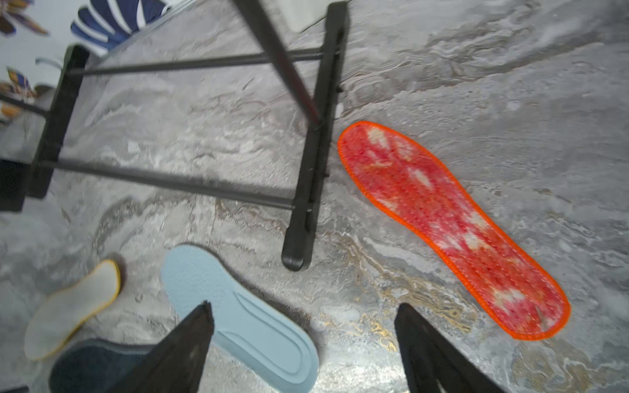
Say the depth of the orange insole located at <400, 176>. (Unit: cm)
23.5
Need the left-right offset of the orange insole located at <400, 176> wrt the fingertips. (Unit: cm) Positive means right.
+10.1
